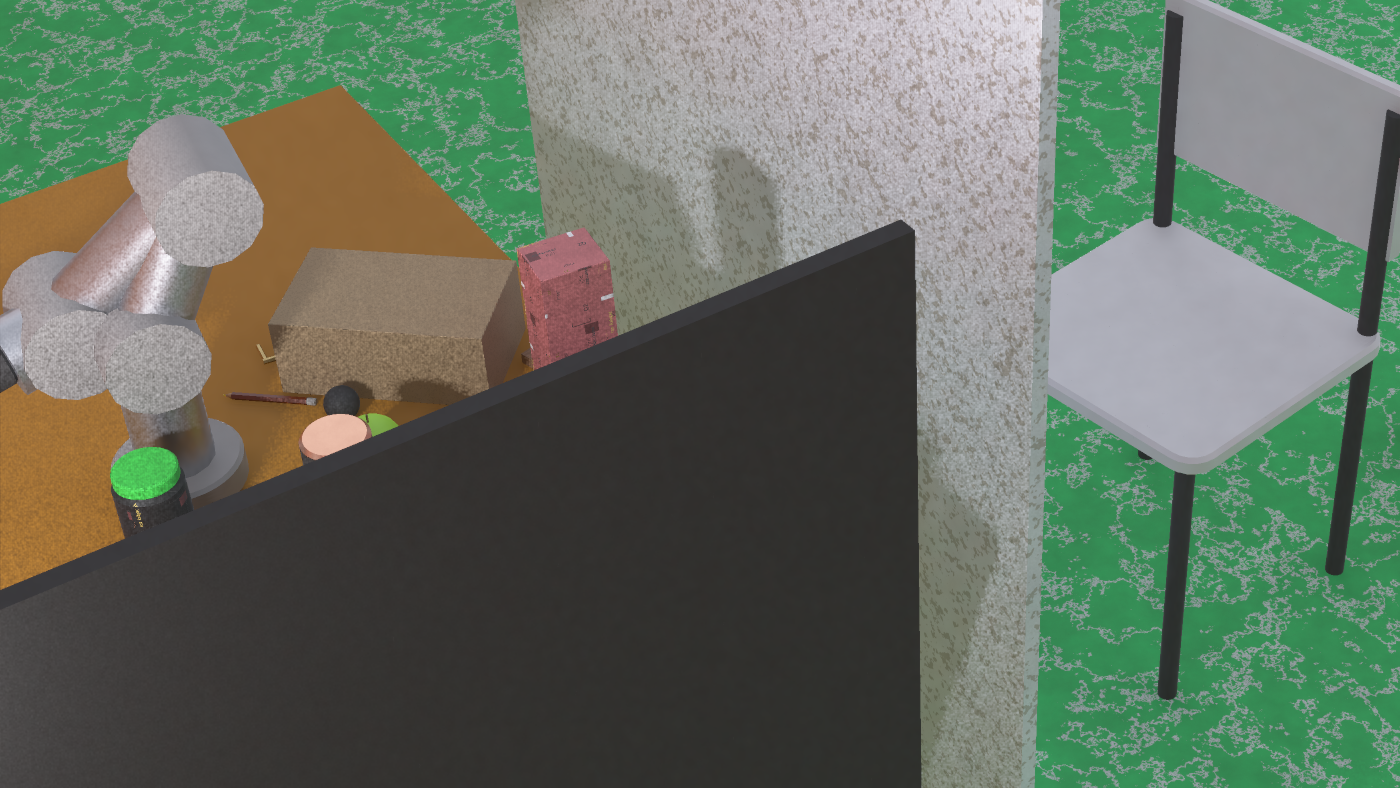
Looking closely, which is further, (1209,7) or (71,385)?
(1209,7)

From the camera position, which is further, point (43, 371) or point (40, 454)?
point (40, 454)

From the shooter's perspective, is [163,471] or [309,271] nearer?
[163,471]

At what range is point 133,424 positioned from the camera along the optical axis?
95.71 inches

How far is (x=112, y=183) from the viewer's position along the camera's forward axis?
2993 mm

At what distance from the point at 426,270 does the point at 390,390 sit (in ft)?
0.467

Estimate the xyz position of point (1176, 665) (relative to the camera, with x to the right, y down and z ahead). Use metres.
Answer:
(0.684, 0.390, 3.391)

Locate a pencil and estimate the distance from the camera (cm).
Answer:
(272, 398), 261.4 cm

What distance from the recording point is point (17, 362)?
92.93 inches

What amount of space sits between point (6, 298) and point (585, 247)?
1.954 feet

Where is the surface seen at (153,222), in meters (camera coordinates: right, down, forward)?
(-0.526, -0.165, 2.274)

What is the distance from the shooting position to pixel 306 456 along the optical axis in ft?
7.795

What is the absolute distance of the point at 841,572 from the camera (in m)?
2.107

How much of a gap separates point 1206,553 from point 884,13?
1.561 m

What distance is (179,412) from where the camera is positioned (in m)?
2.422

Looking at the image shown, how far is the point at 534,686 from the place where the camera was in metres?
1.973

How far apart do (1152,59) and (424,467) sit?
10.883 feet

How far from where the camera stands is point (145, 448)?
7.750 ft
